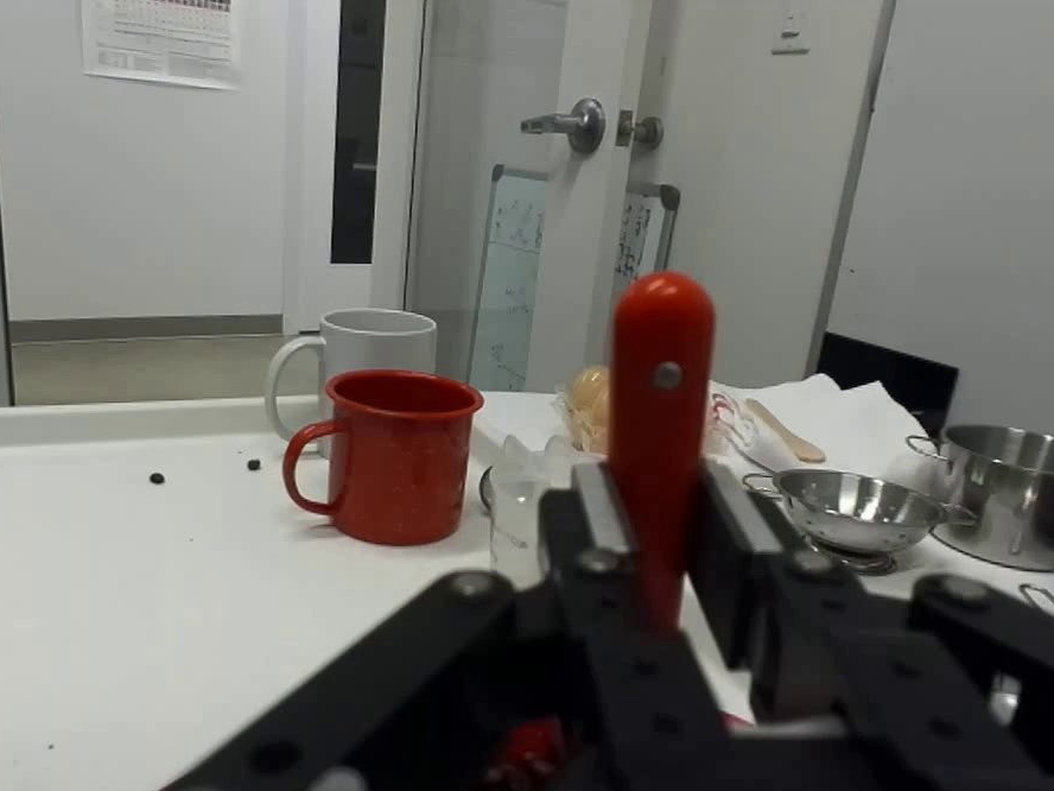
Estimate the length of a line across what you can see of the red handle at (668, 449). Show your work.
True span ~ 1.7 cm
Edge pixels: (608, 444), (702, 452)
Span in the image = sqrt((702 - 608)**2 + (452 - 444)**2) = 94 px
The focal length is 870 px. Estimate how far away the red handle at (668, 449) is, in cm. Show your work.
Depth = focal length * true span / span in the image = 870 * 1.7 / 94 = 15.7 cm
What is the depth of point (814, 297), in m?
1.187
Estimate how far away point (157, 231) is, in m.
3.105
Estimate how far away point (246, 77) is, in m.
3.062
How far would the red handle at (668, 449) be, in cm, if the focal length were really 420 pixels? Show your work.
Depth = focal length * true span / span in the image = 420 * 1.7 / 94 = 7.6 cm
